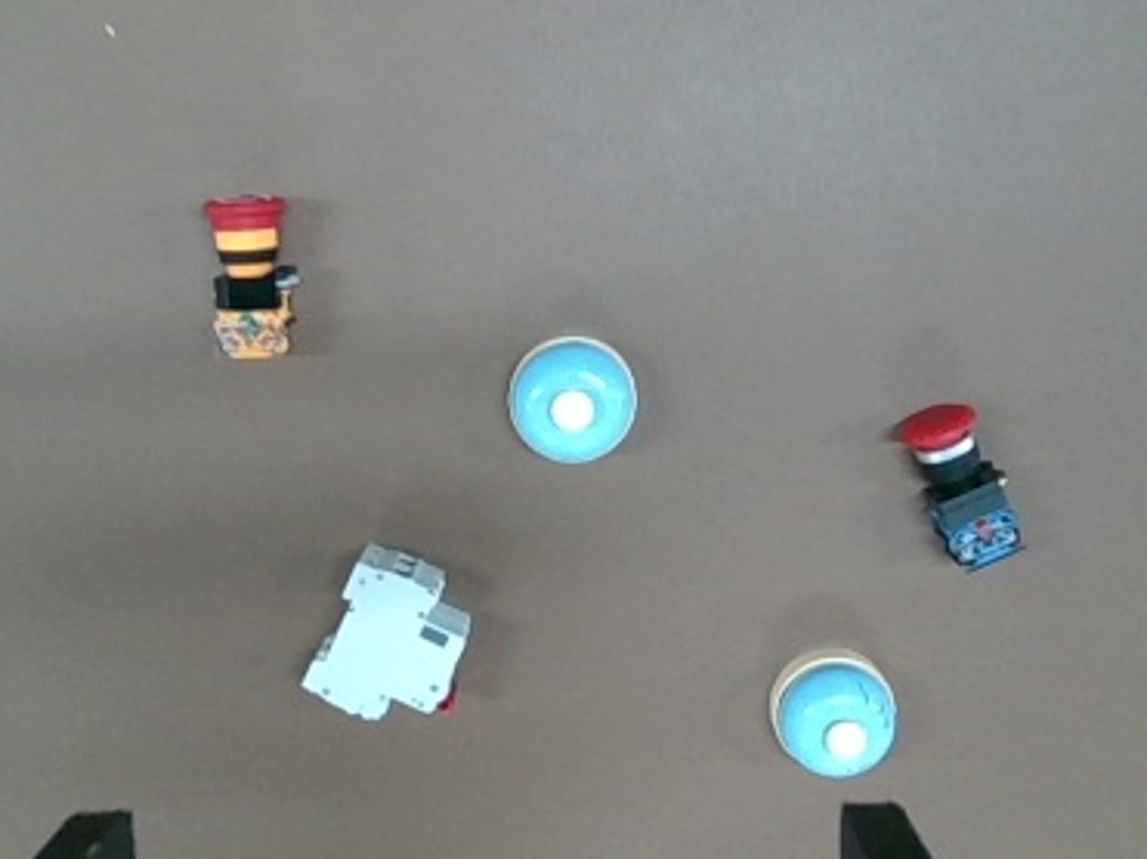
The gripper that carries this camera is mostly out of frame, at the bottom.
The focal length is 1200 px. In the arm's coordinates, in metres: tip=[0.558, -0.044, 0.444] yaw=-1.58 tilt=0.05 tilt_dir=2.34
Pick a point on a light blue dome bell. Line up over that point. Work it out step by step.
Light blue dome bell: at (570, 387)
Going straight down, the gripper lands at: (567, 385)
Error right in the image ≈ 0.001 m
Error up in the image ≈ -0.002 m
Image right, in the arm's axes = (cos(yaw), sin(yaw)) = (cos(-1.58), sin(-1.58)) = (-0.009, -1.000)
Image up, in the arm's axes = (-sin(yaw), cos(yaw)) = (1.000, -0.009)
Move = error right · image right + error up · image up = 0.001 · (-0.009, -1.000) + (-0.002) · (1.000, -0.009) = (-0.002, -0.001) m
New position = tip + move = (0.558, -0.044) + (-0.002, -0.001) = (0.556, -0.045) m
Distance to move = √((-0.002)² + (-0.001)²) = 0.002 m
Already lined up (within 0.02 m)? 0.002 < 0.02, so yes
